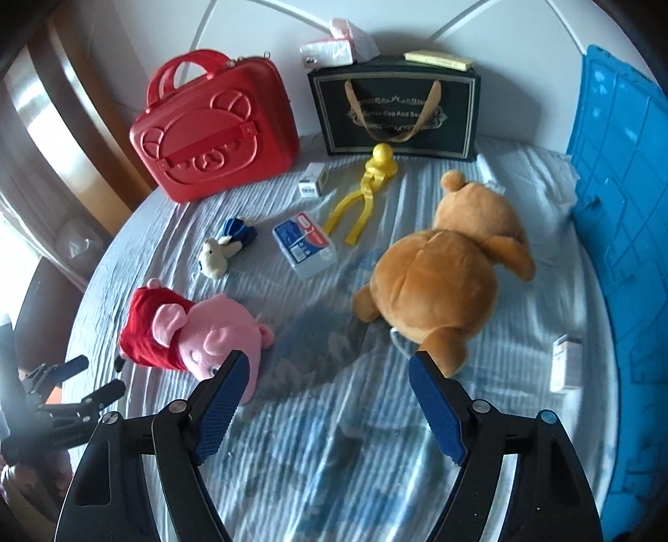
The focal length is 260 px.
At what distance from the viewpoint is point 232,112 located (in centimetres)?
31.7

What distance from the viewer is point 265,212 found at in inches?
16.37

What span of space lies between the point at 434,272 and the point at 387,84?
32.6 cm

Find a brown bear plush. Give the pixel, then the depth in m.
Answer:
(443, 271), 0.183 m

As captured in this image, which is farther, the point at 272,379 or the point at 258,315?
the point at 258,315

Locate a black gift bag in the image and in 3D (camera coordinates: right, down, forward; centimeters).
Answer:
[397,113], at (11.3, -28.3, 34.8)

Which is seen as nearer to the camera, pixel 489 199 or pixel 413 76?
pixel 489 199

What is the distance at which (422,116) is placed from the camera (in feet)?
1.070

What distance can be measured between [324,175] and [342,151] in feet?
0.290

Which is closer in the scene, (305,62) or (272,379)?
(272,379)

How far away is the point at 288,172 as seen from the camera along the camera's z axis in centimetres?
46.2

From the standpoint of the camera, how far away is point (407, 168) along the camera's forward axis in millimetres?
400

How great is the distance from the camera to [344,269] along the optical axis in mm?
322

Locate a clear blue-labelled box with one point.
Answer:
[305,244]

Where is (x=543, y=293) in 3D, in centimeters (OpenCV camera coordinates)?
(27.1, 1.3, 24.2)

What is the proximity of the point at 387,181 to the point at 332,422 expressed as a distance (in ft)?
1.168

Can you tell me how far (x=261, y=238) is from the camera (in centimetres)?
38.3

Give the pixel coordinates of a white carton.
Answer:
(566, 367)

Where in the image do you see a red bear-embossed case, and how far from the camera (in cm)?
(209, 125), 33.0 cm

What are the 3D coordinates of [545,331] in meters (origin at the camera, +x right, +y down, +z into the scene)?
(0.257, 0.057, 0.220)

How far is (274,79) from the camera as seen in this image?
0.312m

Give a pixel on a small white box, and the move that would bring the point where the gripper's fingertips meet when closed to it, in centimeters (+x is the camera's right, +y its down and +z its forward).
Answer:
(313, 179), offset (-2.5, -20.2, 25.7)

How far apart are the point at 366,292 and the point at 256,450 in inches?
8.28
